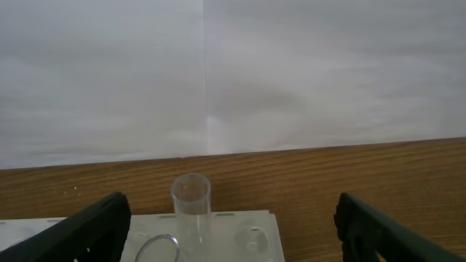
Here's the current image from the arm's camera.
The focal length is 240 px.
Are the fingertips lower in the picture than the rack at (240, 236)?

no

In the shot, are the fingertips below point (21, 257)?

no

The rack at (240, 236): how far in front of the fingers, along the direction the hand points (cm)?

1.8

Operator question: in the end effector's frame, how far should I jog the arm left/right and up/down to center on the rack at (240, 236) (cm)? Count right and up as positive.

0.4, -4.1

